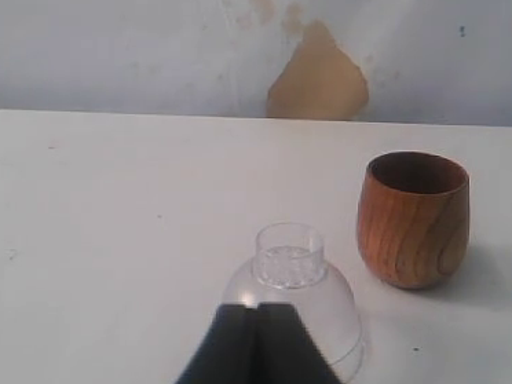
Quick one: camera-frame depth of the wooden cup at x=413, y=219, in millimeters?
The depth is 436 mm.
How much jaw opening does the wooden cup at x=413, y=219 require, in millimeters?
The wooden cup at x=413, y=219: about 72 mm.
